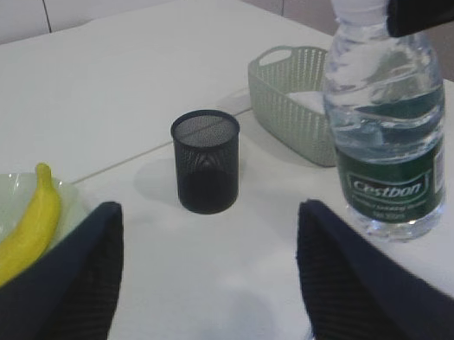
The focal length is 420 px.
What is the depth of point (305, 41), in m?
0.950
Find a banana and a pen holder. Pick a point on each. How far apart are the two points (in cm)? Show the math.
Banana: pixel (7, 249), depth ≈ 44.7 cm
Pen holder: pixel (205, 160), depth ≈ 48.5 cm
Difference in the image plane ≈ 22.5 cm
Depth difference = 48.5 − 44.7 = 3.8 cm
Straight-line distance = √(difference in the image plane² + depth difference²) = √(22.5² + 3.8²) = 22.8 cm
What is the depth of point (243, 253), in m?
0.478
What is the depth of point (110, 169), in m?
0.612
